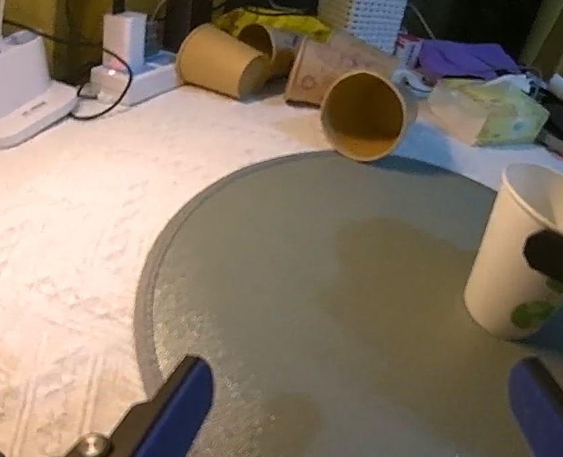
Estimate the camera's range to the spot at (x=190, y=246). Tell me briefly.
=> 23.3 cm from the camera.
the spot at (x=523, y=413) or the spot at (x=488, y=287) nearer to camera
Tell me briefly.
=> I'd say the spot at (x=523, y=413).
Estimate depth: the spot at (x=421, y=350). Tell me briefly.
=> 19.2 cm from the camera.
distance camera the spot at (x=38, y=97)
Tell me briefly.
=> Roughly 34.2 cm from the viewpoint.
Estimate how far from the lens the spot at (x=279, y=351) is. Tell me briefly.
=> 18.6 cm or so.
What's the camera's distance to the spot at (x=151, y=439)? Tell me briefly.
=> 7.9 cm, roughly.
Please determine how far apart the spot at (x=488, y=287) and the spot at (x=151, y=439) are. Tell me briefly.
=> It's about 17.8 cm.
